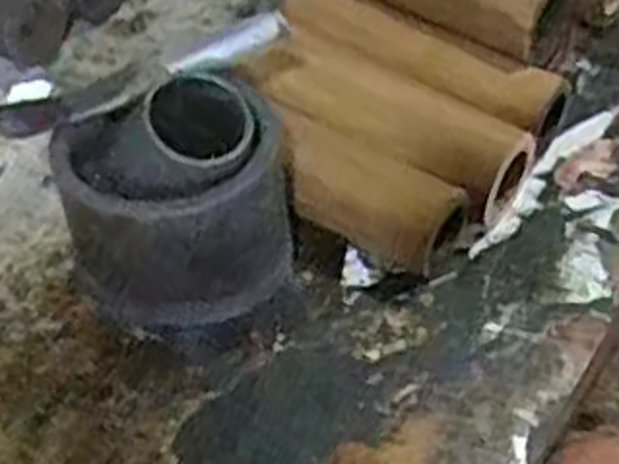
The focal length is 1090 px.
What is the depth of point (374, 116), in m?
0.581
